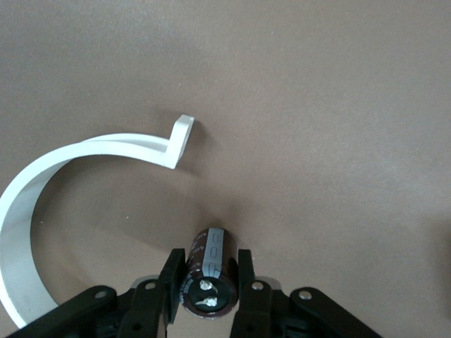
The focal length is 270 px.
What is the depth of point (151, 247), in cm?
17.6
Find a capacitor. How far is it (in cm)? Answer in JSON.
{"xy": [208, 290], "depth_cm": 13.1}
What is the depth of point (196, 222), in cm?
17.1
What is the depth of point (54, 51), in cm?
15.1
